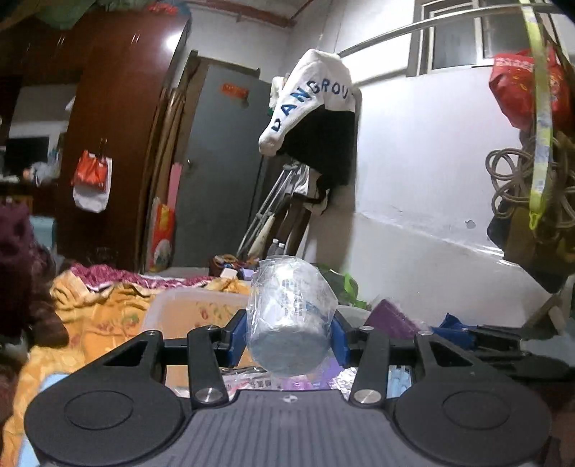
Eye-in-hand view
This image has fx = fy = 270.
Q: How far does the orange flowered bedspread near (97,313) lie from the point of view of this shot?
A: 74.1 cm
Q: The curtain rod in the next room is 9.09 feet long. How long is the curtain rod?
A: 9.09 feet
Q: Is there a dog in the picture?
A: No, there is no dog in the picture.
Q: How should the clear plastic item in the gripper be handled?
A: Hold it gently but securely so the thin clear plastic isn't crushed or dropped.
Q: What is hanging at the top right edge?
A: A red bag, with coiled rope or cable beside it.
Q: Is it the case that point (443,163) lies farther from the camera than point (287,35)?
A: no
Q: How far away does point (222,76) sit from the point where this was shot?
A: 211.7 cm
